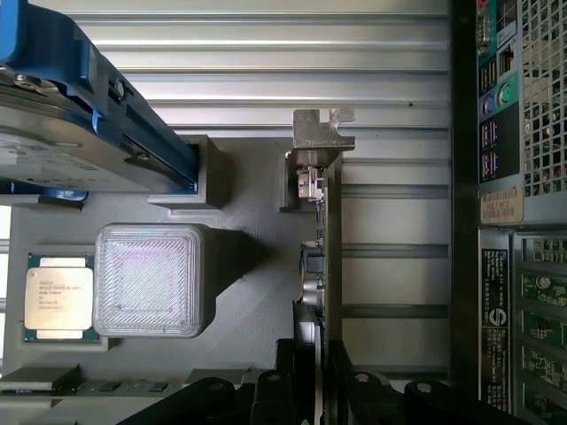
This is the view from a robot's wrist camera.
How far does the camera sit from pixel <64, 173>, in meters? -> Estimated at 0.166 m.
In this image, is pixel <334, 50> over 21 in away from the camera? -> no
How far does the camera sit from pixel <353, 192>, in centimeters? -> I'd say 23.5 cm.
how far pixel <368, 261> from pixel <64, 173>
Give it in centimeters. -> Just about 18.2 cm.
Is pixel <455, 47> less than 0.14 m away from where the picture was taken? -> no
